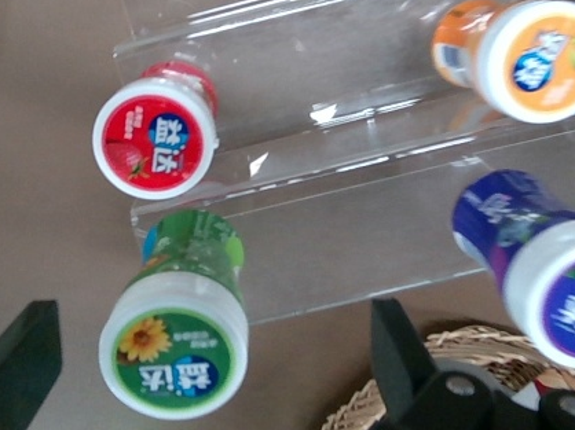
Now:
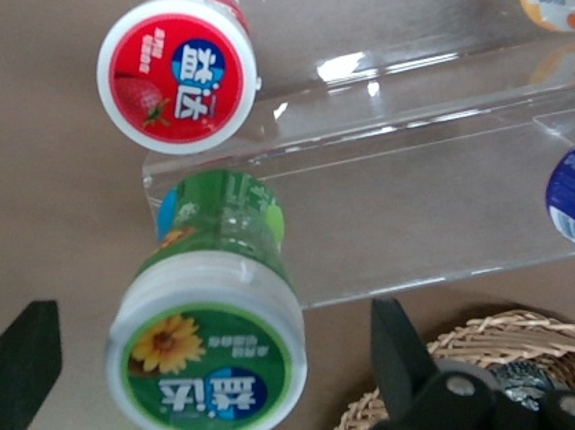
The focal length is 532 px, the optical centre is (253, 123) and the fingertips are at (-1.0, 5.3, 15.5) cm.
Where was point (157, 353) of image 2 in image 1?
[137, 346]
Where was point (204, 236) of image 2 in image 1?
[173, 261]
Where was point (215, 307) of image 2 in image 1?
[178, 311]
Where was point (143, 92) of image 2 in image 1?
[128, 153]
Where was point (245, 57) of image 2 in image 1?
[205, 125]
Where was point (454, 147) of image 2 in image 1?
[378, 187]
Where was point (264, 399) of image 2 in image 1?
[217, 379]
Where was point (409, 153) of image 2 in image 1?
[342, 192]
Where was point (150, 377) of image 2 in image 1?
[132, 364]
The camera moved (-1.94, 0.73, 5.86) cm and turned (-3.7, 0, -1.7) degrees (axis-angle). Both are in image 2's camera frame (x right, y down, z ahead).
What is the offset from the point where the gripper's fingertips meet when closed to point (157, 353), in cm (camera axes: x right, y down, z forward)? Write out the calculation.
Match in image 1: (137, 346)
Lens distortion: small
With the camera's turn undone = (137, 346) rotated by (3.7, 0, 1.7) degrees = (134, 303)
Shift in y = 303 − 353 = -50 px
Pixels from centre = 303 − 123 = 180 px
Depth = (focal length × move down − pixels from centre × move ahead) / shift = (532 × 0.73 − 180 × 5.86) / (-50) = (388.36 − 1054.8) / (-50) = -666.44 / (-50) = 13.3 cm
Right of the camera = (x − centre x) × depth / focal length = (157 − 253) × 13.3 / 532 = -2.4 cm
Down from the camera = (y − centre y) × depth / focal length = (353 − 123) × 13.3 / 532 = 5.8 cm
Offset = (right, down, depth) − fingertips = (-2.4, 5.8, 13.3) − (-1.0, 5.3, 15.5) = (-1.4, 0.5, -2.2) cm
Between the fingers? yes
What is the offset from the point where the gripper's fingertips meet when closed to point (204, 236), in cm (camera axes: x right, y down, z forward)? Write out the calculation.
Match in image 1: (173, 261)
Lens distortion: small
With the camera's turn undone = (173, 261) rotated by (3.7, 0, 1.7) degrees = (171, 223)
Shift in x = 171 − 204 = -33 px
Pixels from centre = 171 − 253 = -82 px
Depth = (focal length × move right − pixels from centre × move ahead) / shift = (532 × (-1.94) − (-82) × 5.86) / (-33) = (-1032.08 − (-480.52)) / (-33) = -551.56 / (-33) = 16.7 cm
Right of the camera = (x − centre x) × depth / focal length = (204 − 253) × 16.7 / 532 = -1.5 cm
Down from the camera = (y − centre y) × depth / focal length = (236 − 123) × 16.7 / 532 = 3.5 cm
Offset = (right, down, depth) − fingertips = (-1.5, 3.5, 16.7) − (-1.0, 5.3, 15.5) = (-0.5, -1.8, 1.2) cm
Between the fingers? maybe
